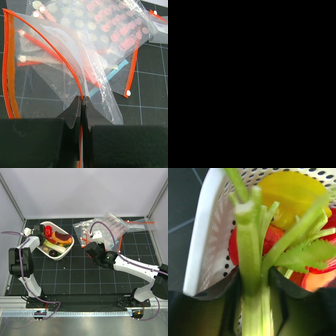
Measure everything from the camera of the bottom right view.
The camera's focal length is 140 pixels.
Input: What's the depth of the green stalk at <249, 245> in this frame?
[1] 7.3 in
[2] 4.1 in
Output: [2]
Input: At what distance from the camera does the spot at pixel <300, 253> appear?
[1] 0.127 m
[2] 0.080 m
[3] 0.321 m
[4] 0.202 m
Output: [1]
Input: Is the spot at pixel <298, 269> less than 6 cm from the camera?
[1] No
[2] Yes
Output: [1]
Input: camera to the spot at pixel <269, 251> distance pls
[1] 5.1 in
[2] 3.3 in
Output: [1]
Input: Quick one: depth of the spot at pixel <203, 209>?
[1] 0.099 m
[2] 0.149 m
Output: [1]
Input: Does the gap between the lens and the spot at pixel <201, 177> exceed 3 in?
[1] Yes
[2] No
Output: [1]
